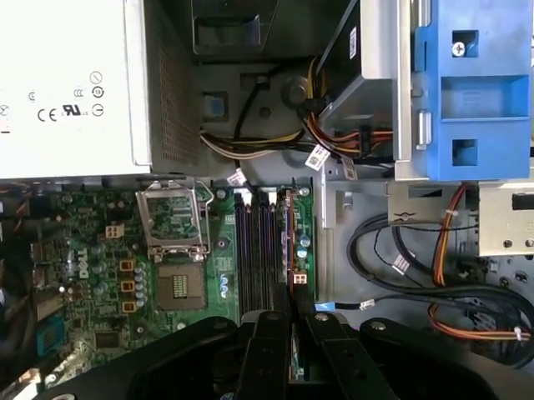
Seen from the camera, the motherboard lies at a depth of 288 millimeters.
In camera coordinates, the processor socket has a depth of 290 millimeters.
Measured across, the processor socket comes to 42 millimeters.
